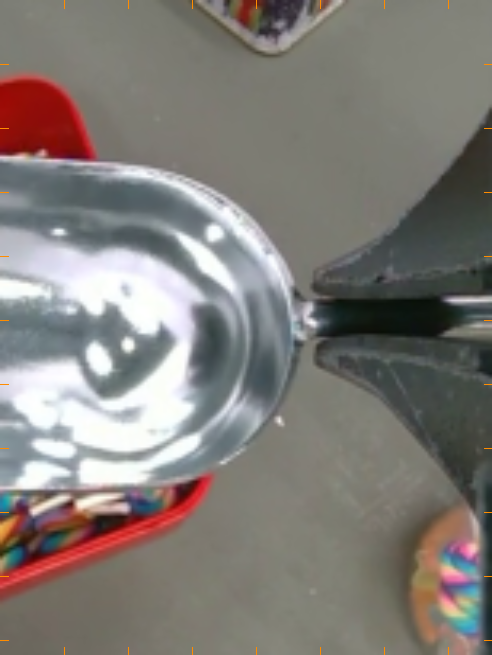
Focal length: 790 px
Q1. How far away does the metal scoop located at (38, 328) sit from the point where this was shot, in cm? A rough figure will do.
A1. 13 centimeters

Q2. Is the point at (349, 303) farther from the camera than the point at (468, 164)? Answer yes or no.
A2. yes

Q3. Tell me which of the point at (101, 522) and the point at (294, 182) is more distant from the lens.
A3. the point at (294, 182)

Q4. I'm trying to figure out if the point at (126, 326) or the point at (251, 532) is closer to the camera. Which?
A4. the point at (126, 326)

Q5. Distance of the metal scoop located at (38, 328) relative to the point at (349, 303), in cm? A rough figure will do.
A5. 5 centimeters

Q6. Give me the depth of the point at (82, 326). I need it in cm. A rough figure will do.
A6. 13 centimeters

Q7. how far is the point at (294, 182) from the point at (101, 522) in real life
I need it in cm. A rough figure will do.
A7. 18 centimeters

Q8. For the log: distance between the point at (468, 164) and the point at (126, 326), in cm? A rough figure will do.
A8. 7 centimeters

